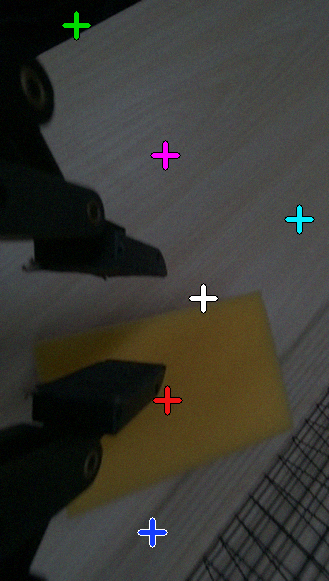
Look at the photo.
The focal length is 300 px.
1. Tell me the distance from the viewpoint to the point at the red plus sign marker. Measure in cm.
11.8
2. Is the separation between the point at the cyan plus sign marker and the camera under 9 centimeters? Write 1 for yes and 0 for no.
0
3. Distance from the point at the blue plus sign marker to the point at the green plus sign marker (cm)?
35.0
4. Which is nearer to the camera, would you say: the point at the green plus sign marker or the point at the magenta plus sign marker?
point at the magenta plus sign marker
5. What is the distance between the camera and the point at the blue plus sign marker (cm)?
14.8
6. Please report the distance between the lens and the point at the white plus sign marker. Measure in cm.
17.0
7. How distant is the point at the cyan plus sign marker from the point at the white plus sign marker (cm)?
8.7
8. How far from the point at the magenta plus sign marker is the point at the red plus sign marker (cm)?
13.5
